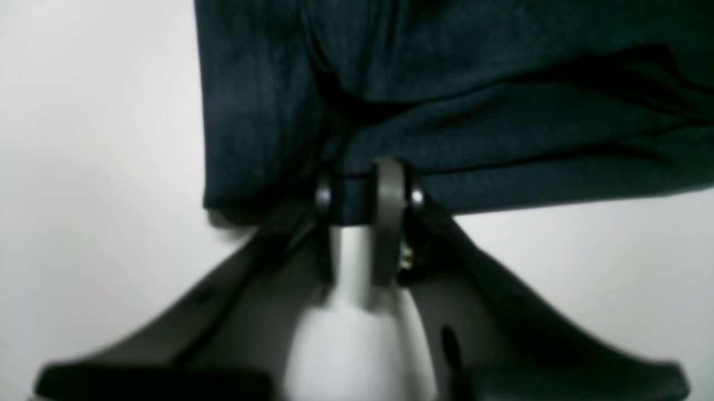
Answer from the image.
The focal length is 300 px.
Measured from the camera, the closer of the spot at (x=195, y=333) and the spot at (x=581, y=114) is the spot at (x=195, y=333).
The camera's distance to the spot at (x=428, y=152) comes out to 134 millimeters.
The depth of the spot at (x=512, y=189) is 139 millimeters.
The spot at (x=572, y=233) has a depth from the camera of 141 millimeters.
The distance between the lens and the spot at (x=387, y=65) is 130 millimeters.
